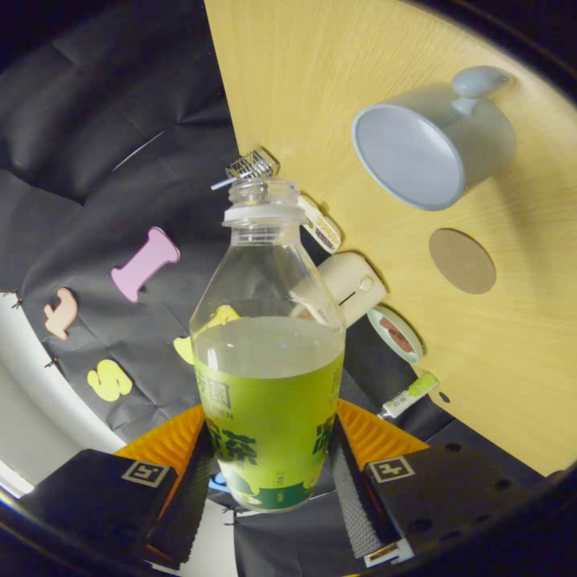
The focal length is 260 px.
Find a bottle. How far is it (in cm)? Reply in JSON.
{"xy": [266, 323], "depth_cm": 8.1}
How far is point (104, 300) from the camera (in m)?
0.81
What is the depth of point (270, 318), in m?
0.08
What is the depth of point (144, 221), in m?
0.79
